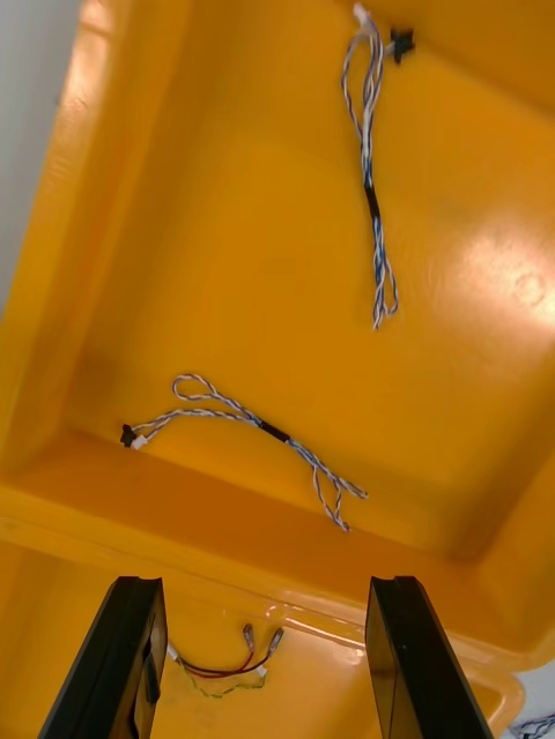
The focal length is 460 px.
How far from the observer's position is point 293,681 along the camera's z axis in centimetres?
34.5

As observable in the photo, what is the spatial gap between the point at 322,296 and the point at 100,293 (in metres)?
0.125

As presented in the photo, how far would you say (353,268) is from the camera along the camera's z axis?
0.839ft

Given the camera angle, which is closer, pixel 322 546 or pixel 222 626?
pixel 322 546

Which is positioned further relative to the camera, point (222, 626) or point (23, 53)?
point (222, 626)

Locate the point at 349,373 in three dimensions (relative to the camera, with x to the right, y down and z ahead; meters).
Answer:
(0.049, 0.003, 0.273)

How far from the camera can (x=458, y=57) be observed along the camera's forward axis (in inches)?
8.87

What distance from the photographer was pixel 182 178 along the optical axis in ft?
0.786

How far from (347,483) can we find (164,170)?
21.4 centimetres

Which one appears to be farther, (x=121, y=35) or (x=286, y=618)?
(x=286, y=618)

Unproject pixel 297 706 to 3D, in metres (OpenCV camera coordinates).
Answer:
(0.024, 0.264, 0.353)

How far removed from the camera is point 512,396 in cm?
28.1

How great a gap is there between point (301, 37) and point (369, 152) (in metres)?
0.064

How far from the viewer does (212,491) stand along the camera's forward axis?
278 millimetres

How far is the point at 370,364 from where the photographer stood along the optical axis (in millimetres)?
272

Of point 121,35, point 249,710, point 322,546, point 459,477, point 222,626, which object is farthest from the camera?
point 249,710

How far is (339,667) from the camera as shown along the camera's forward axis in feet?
1.125

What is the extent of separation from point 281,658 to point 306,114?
0.363m

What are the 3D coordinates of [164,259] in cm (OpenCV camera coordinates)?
(-5.7, -6.1, 25.1)

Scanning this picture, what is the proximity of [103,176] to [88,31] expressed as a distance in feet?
0.179

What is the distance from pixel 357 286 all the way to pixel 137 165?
135 mm

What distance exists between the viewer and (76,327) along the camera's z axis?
0.833ft

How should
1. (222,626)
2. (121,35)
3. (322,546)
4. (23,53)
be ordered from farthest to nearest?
(222,626) → (322,546) → (23,53) → (121,35)
